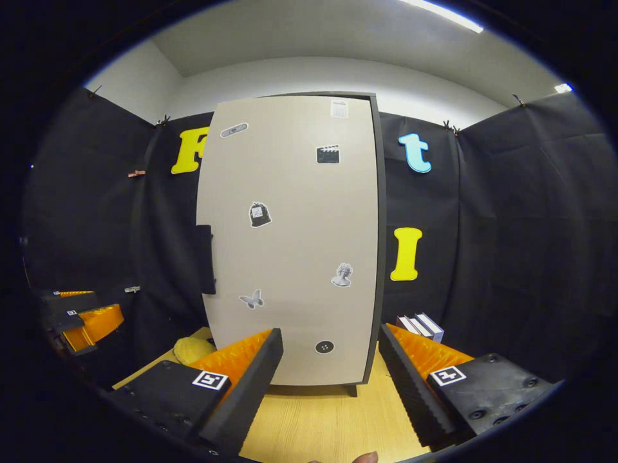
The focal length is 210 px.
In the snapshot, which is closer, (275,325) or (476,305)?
(275,325)

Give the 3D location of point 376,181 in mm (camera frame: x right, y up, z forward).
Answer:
(111, 97, 321)

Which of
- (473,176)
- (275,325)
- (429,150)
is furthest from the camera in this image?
(429,150)

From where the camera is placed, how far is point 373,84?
90.9 centimetres

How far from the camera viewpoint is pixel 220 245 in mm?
301

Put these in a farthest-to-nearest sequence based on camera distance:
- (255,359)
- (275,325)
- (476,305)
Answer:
(476,305), (275,325), (255,359)

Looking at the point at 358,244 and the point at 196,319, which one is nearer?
the point at 358,244

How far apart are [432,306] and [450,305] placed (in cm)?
9.7

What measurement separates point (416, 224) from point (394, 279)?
29.9 cm

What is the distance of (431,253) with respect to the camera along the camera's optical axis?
82.6 centimetres

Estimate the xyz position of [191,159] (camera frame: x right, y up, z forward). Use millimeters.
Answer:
(-585, 400, 838)

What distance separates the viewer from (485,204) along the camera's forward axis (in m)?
0.651

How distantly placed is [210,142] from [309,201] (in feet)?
0.706

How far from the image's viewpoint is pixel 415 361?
7.9 cm

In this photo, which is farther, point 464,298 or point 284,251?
point 464,298

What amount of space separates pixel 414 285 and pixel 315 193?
786 mm

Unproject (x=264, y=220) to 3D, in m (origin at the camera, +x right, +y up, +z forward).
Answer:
(-0.067, 0.019, 0.304)

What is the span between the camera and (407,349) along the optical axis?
9.6cm

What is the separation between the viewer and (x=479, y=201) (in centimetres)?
68.4

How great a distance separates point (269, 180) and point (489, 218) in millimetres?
887

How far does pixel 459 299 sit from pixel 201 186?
1.078m

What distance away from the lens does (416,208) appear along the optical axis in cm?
83.9

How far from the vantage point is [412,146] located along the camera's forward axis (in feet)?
2.753
